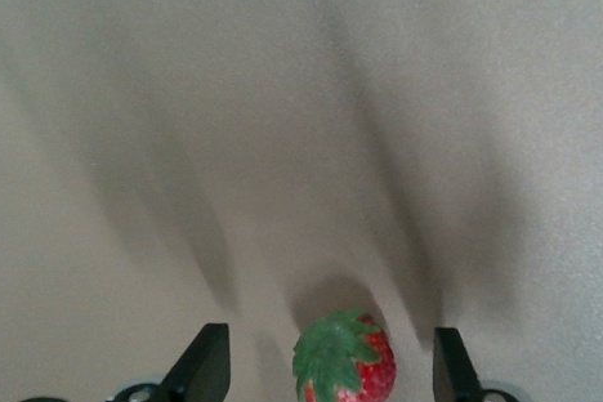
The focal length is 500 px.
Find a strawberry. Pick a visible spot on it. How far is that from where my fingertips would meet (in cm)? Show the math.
Where the fingertips would meet: at (330, 367), depth ≈ 16.4 cm
Strawberry: at (342, 362), depth ≈ 14.5 cm
Forward = object depth - fingertip depth = 14.5 - 16.4 = -1.9 cm
Right of the fingertips ≈ 0.4 cm
Down from the fingertips ≈ -0.9 cm
Distance = √(forward² + right² + down²) = √((-1.9)² + 0.4² + (-0.9)²) = 2.1 cm
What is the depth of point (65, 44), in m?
0.171
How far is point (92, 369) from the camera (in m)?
0.194
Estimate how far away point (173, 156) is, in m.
0.169
